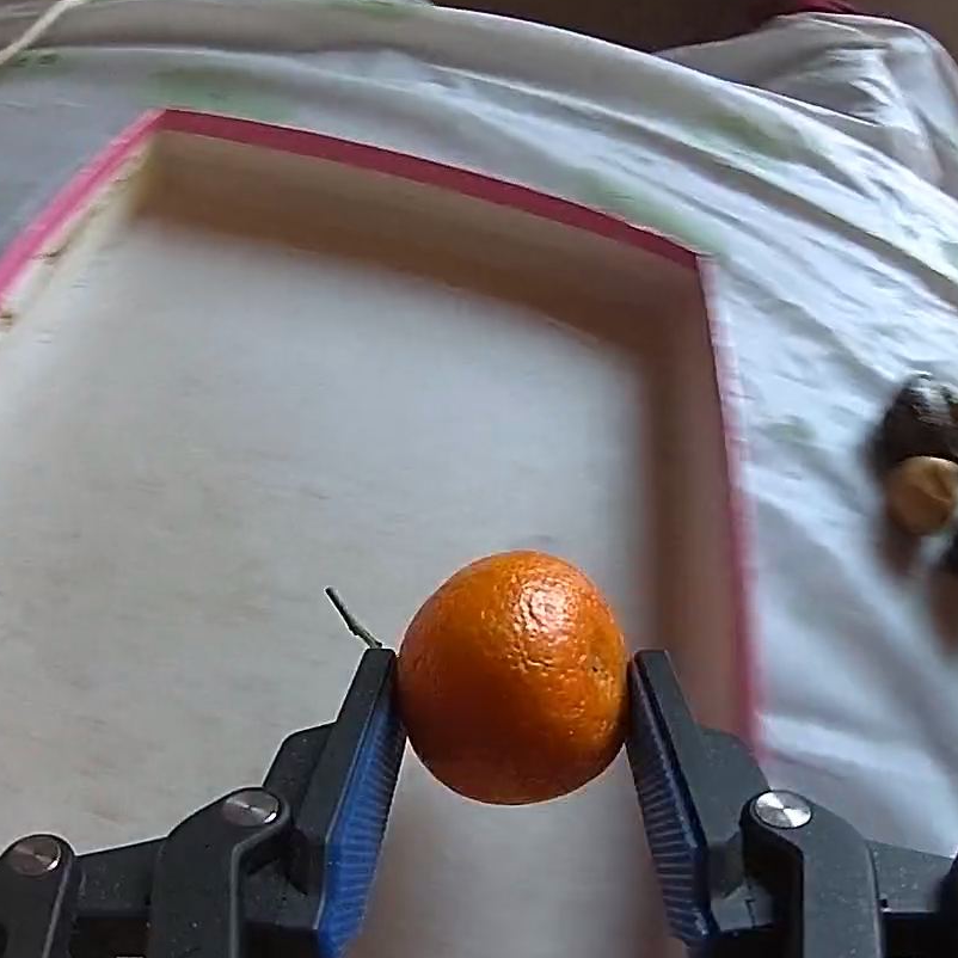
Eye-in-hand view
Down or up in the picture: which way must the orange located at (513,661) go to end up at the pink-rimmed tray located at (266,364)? up
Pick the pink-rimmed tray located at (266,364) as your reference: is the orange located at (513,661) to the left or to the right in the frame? right
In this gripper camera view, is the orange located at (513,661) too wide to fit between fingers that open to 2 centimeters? yes
